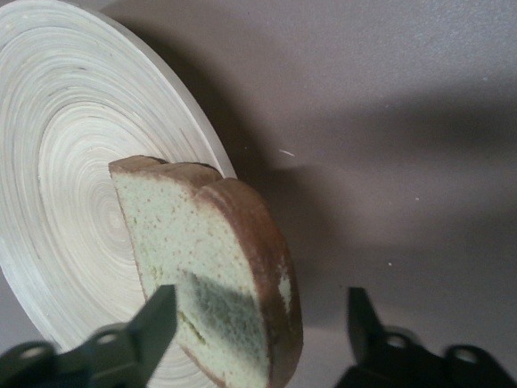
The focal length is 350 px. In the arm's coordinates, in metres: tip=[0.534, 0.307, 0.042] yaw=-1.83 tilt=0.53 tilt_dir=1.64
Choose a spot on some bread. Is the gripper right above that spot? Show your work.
Bread: at (207, 236)
Where the gripper would land: (264, 300)
Gap right in the image: about -0.015 m
Gap up in the image: about 0.037 m
Image right, in the arm's axes = (cos(yaw), sin(yaw)) = (cos(-1.83), sin(-1.83)) = (-0.256, -0.967)
Image up, in the arm's axes = (-sin(yaw), cos(yaw)) = (0.967, -0.256)
Move = gap right * image right + gap up * image up = -0.015 * (-0.256, -0.967) + 0.037 * (0.967, -0.256) = (0.040, 0.005) m
Goal = tip + move = (0.534, 0.307) + (0.040, 0.005) = (0.574, 0.312) m
Length of the move = sqrt(0.040^2 + 0.005^2) = 0.040 m
Lined up (within 0.02 m)? 0.040 >= 0.02, so no
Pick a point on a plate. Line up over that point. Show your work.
Plate: at (90, 98)
Where the gripper would land: (264, 300)
Gap right in the image: about -0.151 m
Gap up in the image: about 0.090 m
Image right, in the arm's axes = (cos(yaw), sin(yaw)) = (cos(-1.83), sin(-1.83)) = (-0.256, -0.967)
Image up, in the arm's axes = (-sin(yaw), cos(yaw)) = (0.967, -0.256)
Move = gap right * image right + gap up * image up = -0.151 * (-0.256, -0.967) + 0.090 * (0.967, -0.256) = (0.126, 0.123) m
Goal = tip + move = (0.534, 0.307) + (0.126, 0.123) = (0.660, 0.430) m
Length of the move = sqrt(0.126^2 + 0.123^2) = 0.176 m
Lined up already (within 0.02 m)? 0.176 >= 0.02, so no
